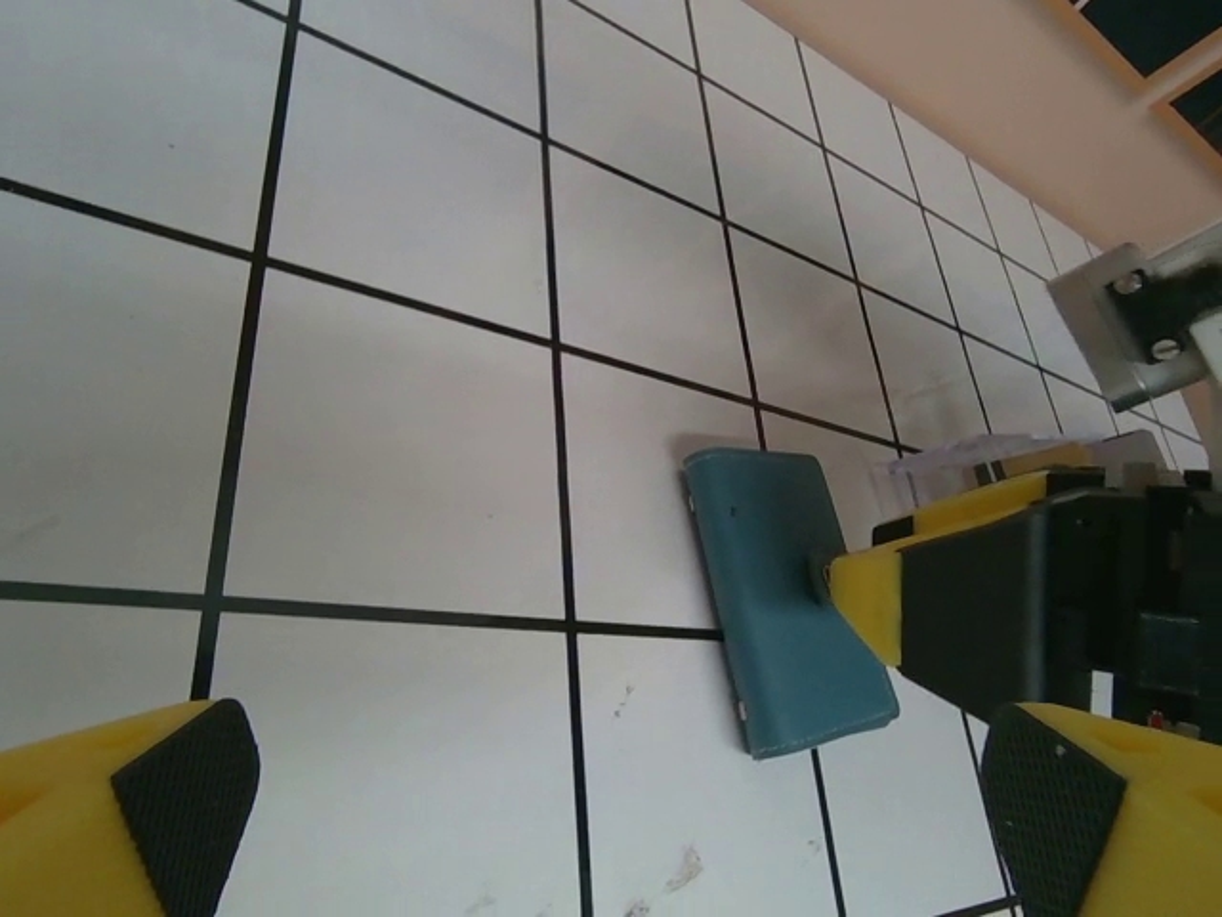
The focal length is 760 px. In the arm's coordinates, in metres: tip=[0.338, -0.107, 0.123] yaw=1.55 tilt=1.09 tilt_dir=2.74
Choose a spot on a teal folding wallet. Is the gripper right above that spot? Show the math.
Teal folding wallet: pixel (812, 686)
Where the gripper would land: (333, 800)
Offset right in the picture: about 0.147 m
Offset up in the picture: about 0.042 m
Picture right, in the arm's axes = (cos(yaw), sin(yaw)) = (cos(1.55), sin(1.55)) = (0.021, 1.000)
Picture up, in the arm's axes = (-sin(yaw), cos(yaw)) = (-1.000, 0.021)
Move = offset right * picture right + offset up * picture up = 0.147 * (0.021, 1.000) + 0.042 * (-1.000, 0.021) = (-0.039, 0.148) m
Goal = tip + move = (0.338, -0.107) + (-0.039, 0.148) = (0.299, 0.041) m
Distance to move = sqrt((-0.039)^2 + 0.148^2) = 0.153 m
Lined up (within 0.02 m)? 0.153 >= 0.02, so no
